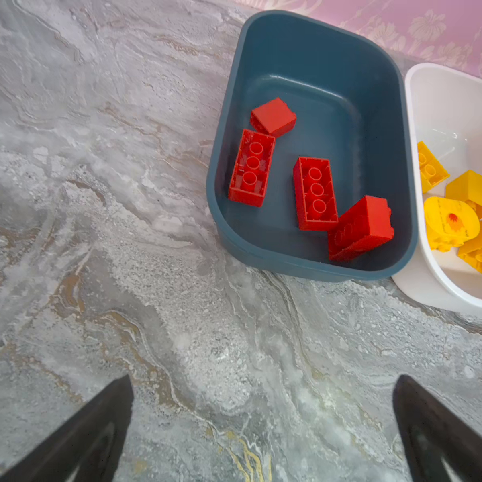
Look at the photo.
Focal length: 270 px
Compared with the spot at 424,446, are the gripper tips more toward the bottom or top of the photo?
Top.
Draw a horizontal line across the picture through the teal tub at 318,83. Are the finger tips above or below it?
Below.
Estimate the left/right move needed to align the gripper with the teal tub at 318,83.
7.0 cm right.
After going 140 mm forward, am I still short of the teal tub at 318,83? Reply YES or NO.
YES.
